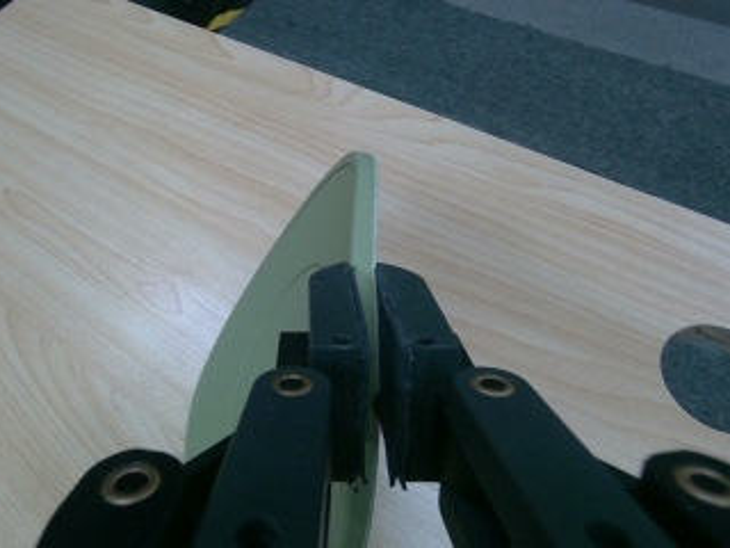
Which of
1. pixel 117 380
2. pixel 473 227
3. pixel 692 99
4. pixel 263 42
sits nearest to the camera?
pixel 117 380

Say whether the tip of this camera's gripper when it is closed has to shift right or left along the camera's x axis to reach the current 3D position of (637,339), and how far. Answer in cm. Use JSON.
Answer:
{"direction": "right", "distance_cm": 12.9}

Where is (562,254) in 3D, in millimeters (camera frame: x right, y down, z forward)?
(101, -10, 266)

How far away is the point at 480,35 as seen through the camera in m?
1.272

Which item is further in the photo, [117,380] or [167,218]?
[167,218]

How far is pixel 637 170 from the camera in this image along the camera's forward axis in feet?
3.473

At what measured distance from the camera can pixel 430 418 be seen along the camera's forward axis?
0.258 feet

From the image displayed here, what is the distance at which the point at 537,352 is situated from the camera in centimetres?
24.1

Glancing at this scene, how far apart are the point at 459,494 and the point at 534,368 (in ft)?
0.579

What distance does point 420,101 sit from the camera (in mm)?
1165

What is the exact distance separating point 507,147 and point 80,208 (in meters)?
0.258

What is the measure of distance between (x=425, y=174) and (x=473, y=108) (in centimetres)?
93.9

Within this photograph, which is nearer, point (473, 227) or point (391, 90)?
point (473, 227)

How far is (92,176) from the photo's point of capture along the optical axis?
295 millimetres

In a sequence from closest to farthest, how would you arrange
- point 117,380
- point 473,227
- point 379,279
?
point 379,279, point 117,380, point 473,227

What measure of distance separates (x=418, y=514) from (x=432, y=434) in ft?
0.487

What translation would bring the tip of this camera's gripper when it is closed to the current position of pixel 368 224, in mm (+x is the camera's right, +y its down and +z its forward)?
(2, -19, 13)

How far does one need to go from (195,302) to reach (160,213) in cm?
6.5

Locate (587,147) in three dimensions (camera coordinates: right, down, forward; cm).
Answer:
(46.6, -26.8, 109.1)

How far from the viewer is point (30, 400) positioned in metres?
0.228

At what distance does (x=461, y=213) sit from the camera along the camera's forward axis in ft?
0.916

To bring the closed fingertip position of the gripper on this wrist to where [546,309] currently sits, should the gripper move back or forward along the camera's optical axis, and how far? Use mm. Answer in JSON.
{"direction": "forward", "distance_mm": 139}

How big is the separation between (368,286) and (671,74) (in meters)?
1.369

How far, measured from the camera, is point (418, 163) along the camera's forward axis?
297 millimetres

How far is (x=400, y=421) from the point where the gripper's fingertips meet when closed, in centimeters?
3.8

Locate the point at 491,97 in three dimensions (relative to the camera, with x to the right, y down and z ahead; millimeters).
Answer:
(287, -406, 1165)
